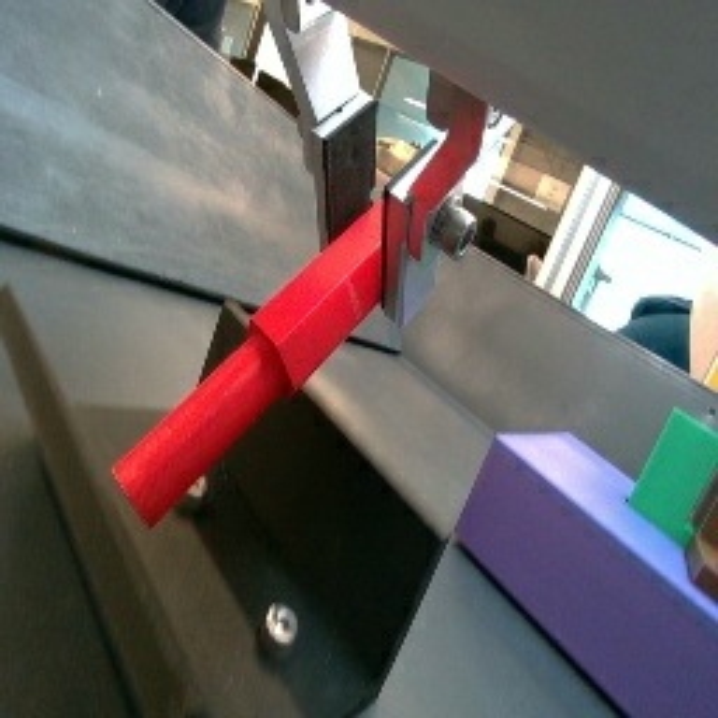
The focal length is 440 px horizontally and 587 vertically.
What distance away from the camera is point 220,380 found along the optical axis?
0.118m

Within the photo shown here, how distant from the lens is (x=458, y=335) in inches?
23.00

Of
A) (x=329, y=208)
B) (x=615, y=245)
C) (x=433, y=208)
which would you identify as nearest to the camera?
(x=433, y=208)

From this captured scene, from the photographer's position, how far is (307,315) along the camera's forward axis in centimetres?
12.4

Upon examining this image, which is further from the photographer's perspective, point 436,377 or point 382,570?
point 436,377

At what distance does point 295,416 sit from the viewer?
158mm

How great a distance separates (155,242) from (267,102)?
22.9 centimetres

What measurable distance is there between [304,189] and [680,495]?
41.1cm

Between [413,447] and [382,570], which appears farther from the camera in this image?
[413,447]

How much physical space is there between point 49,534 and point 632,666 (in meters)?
0.234

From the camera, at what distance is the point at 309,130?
5.12 inches

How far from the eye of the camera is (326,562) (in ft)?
0.477

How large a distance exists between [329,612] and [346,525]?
2.3 cm

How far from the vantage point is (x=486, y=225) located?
97.77 inches

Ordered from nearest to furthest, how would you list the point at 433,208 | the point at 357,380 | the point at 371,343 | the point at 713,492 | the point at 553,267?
the point at 433,208, the point at 713,492, the point at 357,380, the point at 371,343, the point at 553,267

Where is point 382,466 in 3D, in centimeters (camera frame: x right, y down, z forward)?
(1.0, 2.6, 13.9)

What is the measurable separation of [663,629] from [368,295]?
6.90 inches

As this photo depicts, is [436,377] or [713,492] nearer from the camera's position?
[713,492]

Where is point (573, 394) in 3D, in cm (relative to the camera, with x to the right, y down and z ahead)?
(25.7, 3.1, 50.3)

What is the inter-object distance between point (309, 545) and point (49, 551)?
0.076m

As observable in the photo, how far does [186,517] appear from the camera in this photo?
5.69 inches

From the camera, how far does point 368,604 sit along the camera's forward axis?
0.444 ft

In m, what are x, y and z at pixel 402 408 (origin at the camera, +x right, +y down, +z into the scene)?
(0.048, 0.035, 0.413)
